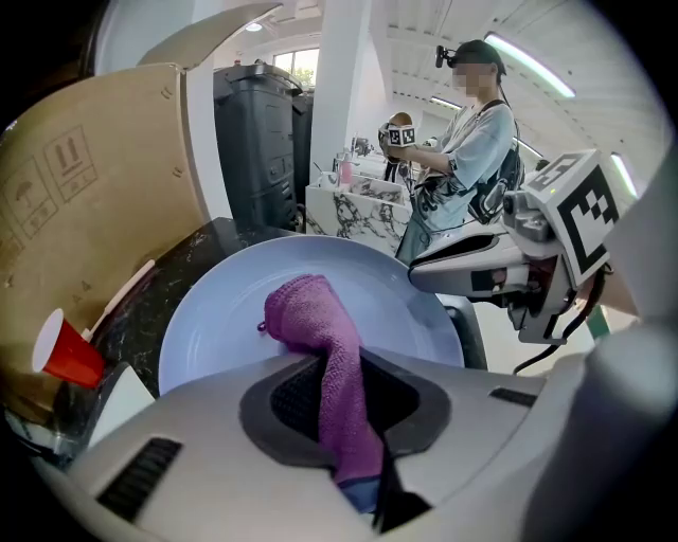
> The plate @ x=233, y=308 and the cloth @ x=331, y=360: which is further from the camera? Tell me briefly.
The plate is the farther one.
> Compare the depth of point x=442, y=355 and point x=338, y=358. Which is farther? Tell me briefly.
Point x=442, y=355 is more distant.
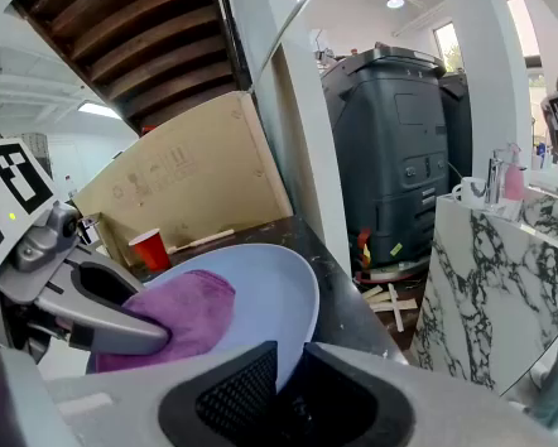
> The cloth @ x=177, y=317 and point x=219, y=215: which is further from the camera? Tell me briefly.
Point x=219, y=215 is the farther one.
> Compare the depth of point x=368, y=210 and the plate @ x=270, y=284. Which is farther? Tell me briefly.
Point x=368, y=210 is more distant.
